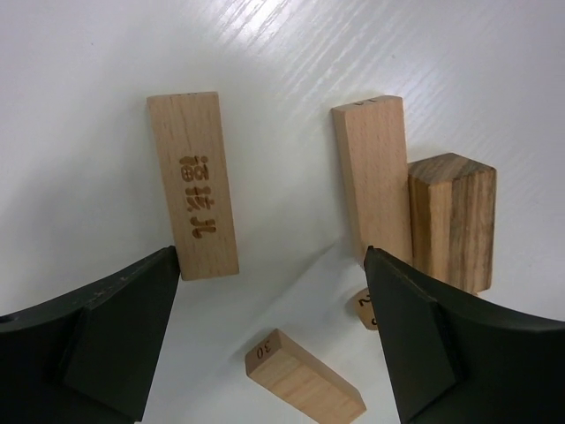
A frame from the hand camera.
Query: Are your fingers closer to the plain plank at <372, 177> or the darker striped block?
Result: The nearer one: the plain plank.
Query: Along the tool's pointing axis, how far past the tip is the engraved plank at <192, 185>?
Result: The engraved plank at <192, 185>: 0.8 cm.
Query: I need to line up with the engraved plank at <192, 185>. How far sideways?
Result: Probably 2.8 cm left.
